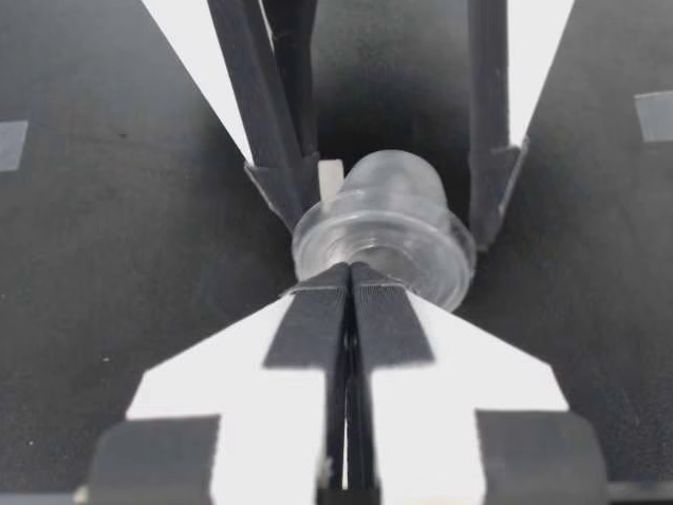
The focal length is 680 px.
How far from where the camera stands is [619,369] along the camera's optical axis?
17.1 cm

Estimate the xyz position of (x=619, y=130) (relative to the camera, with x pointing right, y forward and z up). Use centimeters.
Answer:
(8.4, 19.8, 3.6)

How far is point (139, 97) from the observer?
0.219 meters

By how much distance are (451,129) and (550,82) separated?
0.116 feet

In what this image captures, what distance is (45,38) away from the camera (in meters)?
0.232

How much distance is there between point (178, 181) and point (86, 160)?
1.23 inches

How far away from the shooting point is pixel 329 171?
0.659ft

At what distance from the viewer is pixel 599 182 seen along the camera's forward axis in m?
0.192

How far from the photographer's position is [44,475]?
0.175 metres

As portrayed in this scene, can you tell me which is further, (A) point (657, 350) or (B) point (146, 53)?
(B) point (146, 53)

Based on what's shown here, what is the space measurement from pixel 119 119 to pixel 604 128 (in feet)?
0.492

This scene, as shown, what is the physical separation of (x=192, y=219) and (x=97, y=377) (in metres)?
0.051

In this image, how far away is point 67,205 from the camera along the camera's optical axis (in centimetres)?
20.6

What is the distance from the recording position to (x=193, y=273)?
0.633ft

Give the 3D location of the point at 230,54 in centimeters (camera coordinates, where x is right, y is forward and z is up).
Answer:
(-2.0, 12.9, 3.8)
